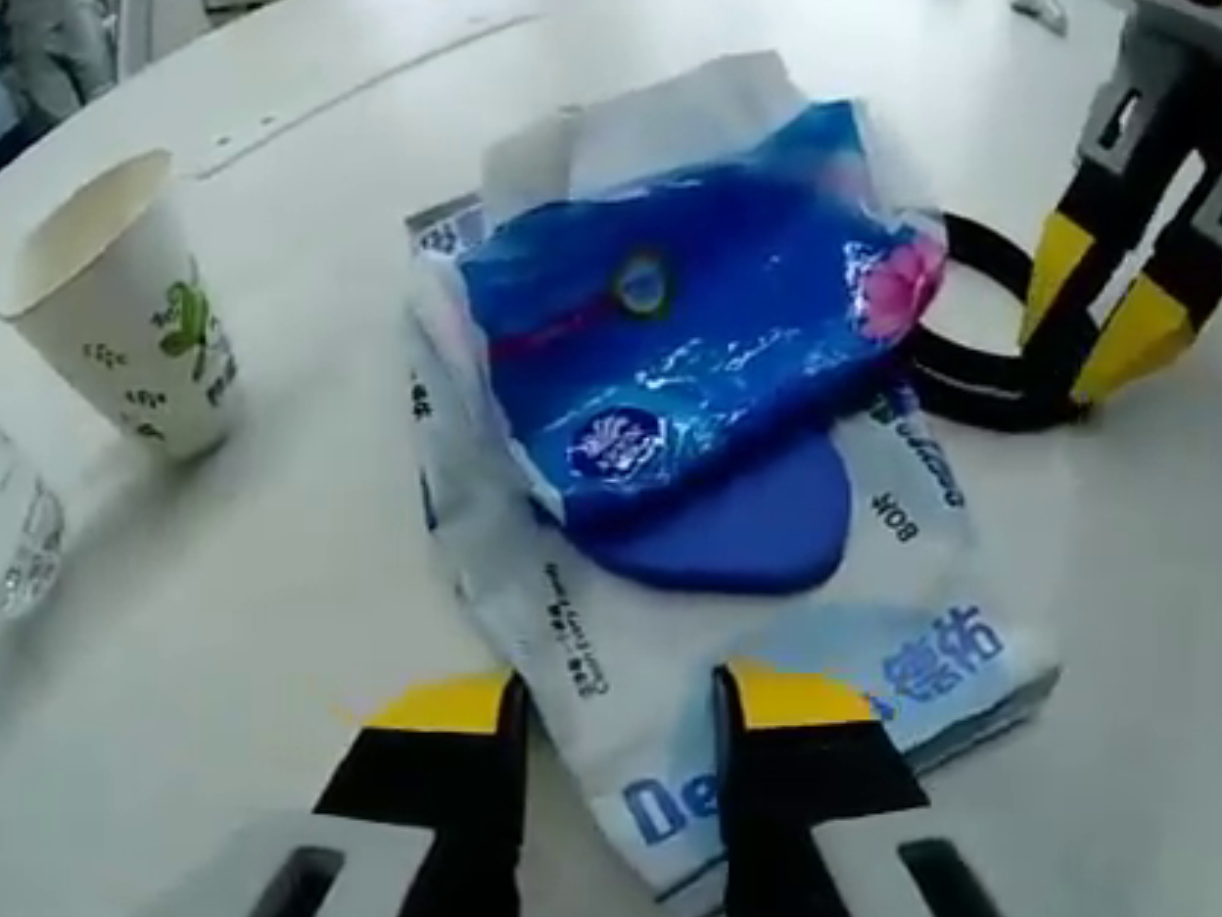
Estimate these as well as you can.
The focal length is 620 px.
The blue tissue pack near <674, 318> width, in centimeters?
Maybe 7.3 centimeters.
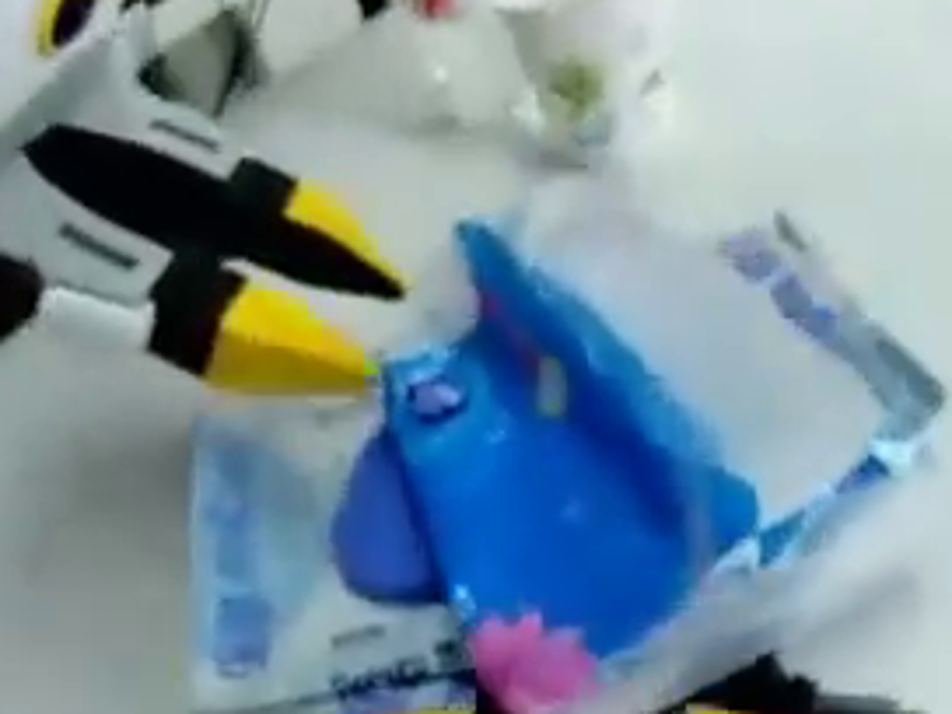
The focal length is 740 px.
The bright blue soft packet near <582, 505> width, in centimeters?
Maybe 6.3 centimeters.
